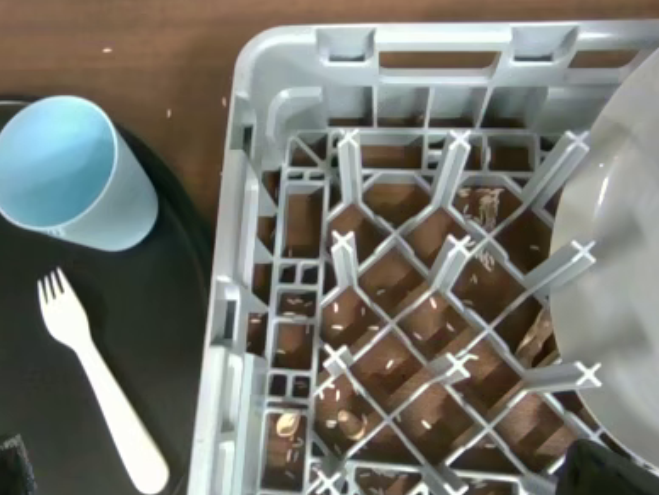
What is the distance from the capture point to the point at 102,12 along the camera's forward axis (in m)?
0.42

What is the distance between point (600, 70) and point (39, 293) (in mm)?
360

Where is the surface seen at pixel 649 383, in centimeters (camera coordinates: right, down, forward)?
(14.6, 6.2, 26.0)

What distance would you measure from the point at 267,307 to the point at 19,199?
6.04 inches

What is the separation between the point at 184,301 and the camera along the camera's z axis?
0.35 meters

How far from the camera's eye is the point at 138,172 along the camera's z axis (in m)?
0.32

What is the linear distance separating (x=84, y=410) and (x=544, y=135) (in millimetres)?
333

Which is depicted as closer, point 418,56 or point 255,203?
point 255,203

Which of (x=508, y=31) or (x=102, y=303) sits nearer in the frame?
(x=508, y=31)

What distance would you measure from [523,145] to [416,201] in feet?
0.24

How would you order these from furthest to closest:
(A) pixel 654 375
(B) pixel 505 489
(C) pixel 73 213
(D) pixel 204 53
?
(D) pixel 204 53 → (C) pixel 73 213 → (B) pixel 505 489 → (A) pixel 654 375

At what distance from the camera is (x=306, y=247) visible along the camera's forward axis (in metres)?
0.35

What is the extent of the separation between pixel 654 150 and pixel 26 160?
33.3 cm

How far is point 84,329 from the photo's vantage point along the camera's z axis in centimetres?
33.9

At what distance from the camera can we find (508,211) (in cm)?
34.5

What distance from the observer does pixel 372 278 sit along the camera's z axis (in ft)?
1.13

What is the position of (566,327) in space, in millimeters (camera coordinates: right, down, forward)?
(127, 43, 306)

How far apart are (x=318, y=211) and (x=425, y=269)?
7.8 centimetres

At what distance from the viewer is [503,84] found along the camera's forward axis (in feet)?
1.02

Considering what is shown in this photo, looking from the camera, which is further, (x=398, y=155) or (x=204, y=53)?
(x=204, y=53)

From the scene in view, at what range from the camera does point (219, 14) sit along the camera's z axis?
0.41 meters

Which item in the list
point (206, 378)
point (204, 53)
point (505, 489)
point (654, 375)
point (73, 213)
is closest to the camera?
point (206, 378)

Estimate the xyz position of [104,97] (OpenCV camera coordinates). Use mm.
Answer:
(-167, -111, 399)
